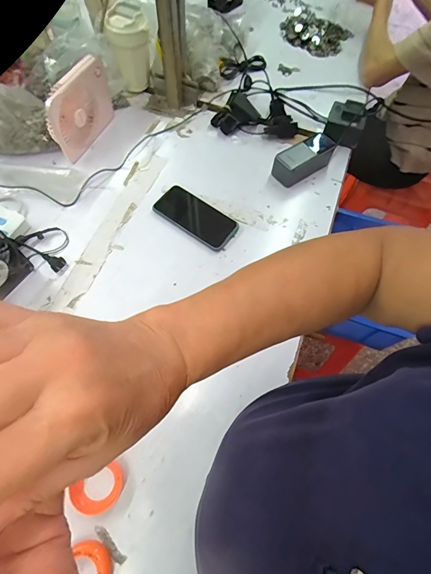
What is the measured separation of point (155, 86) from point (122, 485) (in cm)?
81.3

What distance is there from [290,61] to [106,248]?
694mm

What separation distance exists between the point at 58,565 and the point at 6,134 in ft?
2.459

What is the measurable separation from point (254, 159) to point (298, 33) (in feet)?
1.431

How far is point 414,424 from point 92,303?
0.504 meters

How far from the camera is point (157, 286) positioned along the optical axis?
1.959 feet

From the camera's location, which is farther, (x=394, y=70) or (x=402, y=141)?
(x=402, y=141)

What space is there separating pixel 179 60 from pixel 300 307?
670 mm

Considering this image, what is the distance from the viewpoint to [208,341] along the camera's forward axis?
210mm

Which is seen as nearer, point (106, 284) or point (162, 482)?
point (162, 482)

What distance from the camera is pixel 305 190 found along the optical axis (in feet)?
2.289

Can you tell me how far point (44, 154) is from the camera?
69.9cm

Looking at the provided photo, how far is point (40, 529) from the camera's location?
0.184 metres

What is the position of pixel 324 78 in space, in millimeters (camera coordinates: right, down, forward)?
(276, -529, 855)

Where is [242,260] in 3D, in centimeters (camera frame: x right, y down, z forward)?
(4.9, -4.9, 62.0)

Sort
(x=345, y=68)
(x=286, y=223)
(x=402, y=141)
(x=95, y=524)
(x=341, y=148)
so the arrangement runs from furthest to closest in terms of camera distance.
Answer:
(x=402, y=141) → (x=345, y=68) → (x=341, y=148) → (x=286, y=223) → (x=95, y=524)

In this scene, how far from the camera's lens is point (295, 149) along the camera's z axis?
0.652 metres

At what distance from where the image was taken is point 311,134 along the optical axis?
76.8 centimetres

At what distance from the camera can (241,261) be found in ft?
2.034

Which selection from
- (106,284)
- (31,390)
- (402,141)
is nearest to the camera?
(31,390)

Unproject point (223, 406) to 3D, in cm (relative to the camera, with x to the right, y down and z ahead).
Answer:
(1.1, 17.7, 50.2)

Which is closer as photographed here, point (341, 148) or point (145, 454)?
point (145, 454)

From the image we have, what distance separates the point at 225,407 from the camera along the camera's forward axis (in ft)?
1.648
